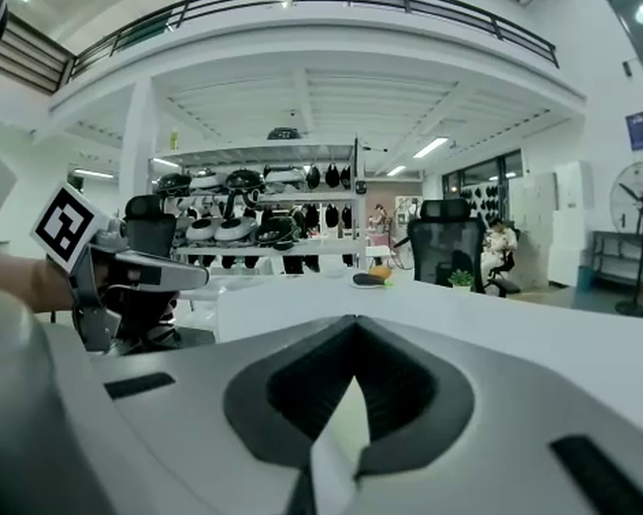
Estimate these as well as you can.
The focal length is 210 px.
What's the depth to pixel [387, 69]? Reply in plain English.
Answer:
It's 4.3 feet away.
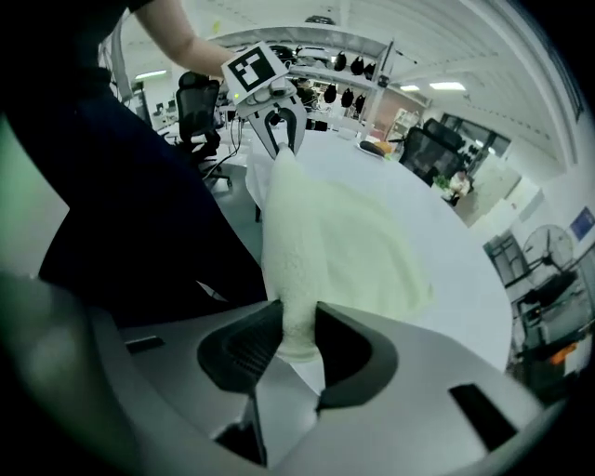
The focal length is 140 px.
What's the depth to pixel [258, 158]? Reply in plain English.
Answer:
It's 1.2 feet away.
